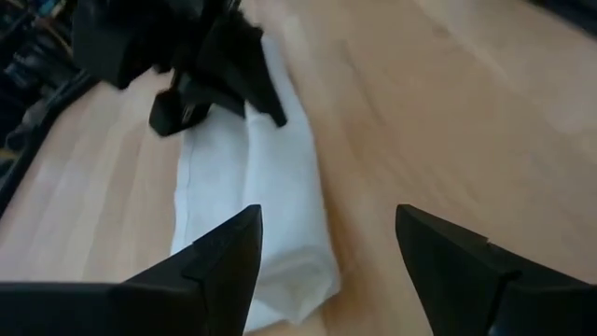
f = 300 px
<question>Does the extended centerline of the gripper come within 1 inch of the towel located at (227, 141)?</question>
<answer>no</answer>
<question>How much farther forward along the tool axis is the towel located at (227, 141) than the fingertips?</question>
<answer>18.2 centimeters</answer>
